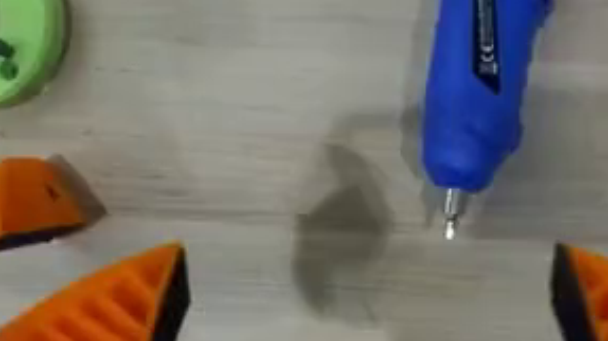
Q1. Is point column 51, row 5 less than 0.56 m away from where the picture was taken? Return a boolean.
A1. true

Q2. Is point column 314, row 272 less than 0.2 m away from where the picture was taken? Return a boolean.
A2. false

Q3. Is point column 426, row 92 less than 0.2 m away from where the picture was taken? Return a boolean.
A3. false

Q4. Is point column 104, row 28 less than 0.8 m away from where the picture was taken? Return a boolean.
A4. true

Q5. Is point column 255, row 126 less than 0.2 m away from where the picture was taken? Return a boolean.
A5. false

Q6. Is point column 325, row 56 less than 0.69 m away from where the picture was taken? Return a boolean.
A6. true

